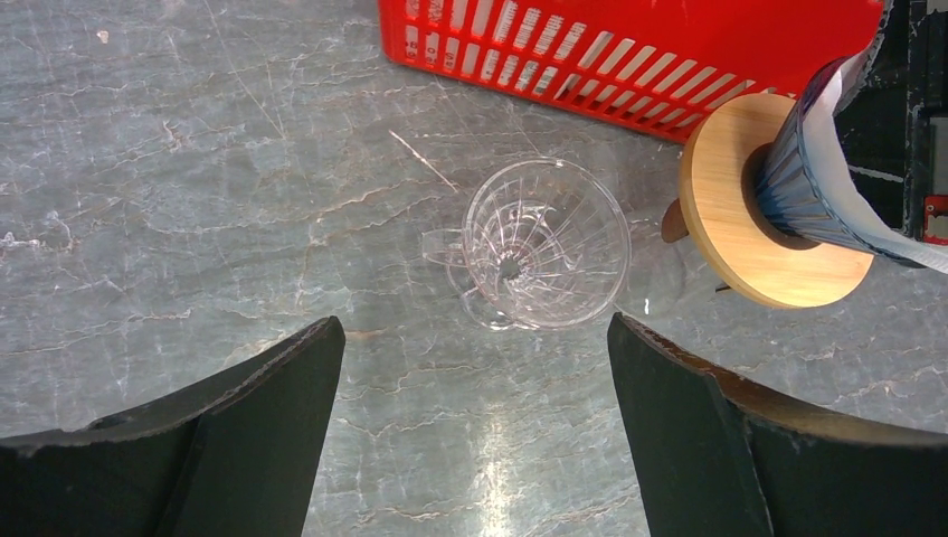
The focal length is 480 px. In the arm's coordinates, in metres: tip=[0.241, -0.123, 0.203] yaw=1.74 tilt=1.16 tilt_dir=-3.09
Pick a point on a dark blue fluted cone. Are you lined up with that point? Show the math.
Dark blue fluted cone: at (788, 179)
Where the gripper would land if lowered straight down: (408, 369)
Gap right in the image ≈ 0.145 m
Gap up in the image ≈ 0.073 m
Image right, in the arm's axes = (cos(yaw), sin(yaw)) = (cos(1.74), sin(1.74)) = (-0.168, 0.986)
Image up, in the arm's axes = (-sin(yaw), cos(yaw)) = (-0.986, -0.168)
Move = gap right · image right + gap up · image up = 0.145 · (-0.168, 0.986) + 0.073 · (-0.986, -0.168) = (-0.096, 0.131) m
Target = tip + move = (0.241, -0.123) + (-0.096, 0.131) = (0.145, 0.008) m
Length of the move = √((-0.096)² + 0.131²) = 0.162 m
Lined up (within 0.02 m)? 0.162 ≥ 0.02, so no
